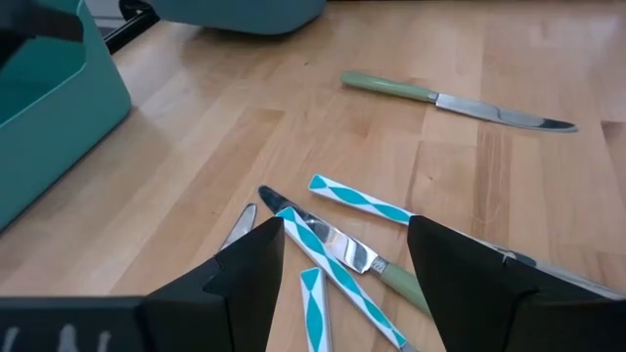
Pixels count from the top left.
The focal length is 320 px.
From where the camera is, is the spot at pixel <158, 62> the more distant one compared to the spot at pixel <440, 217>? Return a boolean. true
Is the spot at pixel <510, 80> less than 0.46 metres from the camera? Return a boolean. true
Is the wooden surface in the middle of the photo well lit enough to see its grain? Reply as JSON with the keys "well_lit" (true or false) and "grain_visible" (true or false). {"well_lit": true, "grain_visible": true}
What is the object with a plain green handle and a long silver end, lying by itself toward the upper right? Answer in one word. Knife
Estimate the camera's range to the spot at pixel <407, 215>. roughly 0.233 metres
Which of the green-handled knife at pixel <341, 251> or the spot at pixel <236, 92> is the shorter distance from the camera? the green-handled knife at pixel <341, 251>
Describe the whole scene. Several utensils, some with plain green handles and others with teal-and-white diamond patterned handles, lie scattered on a light wooden surface. A teal container stands at the left, and part of a blue-grey one shows at the top. The dark fingers of a gripper reach in from the bottom of the view.
